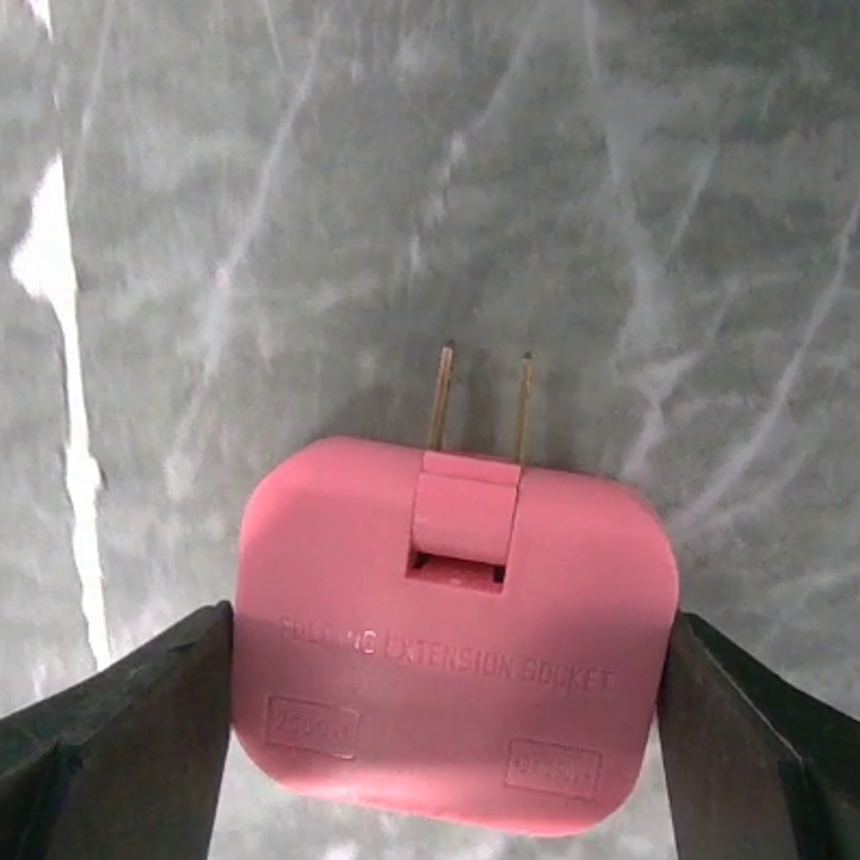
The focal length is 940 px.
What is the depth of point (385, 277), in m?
0.145
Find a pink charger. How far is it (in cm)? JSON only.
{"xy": [457, 595], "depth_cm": 13.3}
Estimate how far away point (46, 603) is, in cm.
16.2
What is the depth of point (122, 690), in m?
0.107
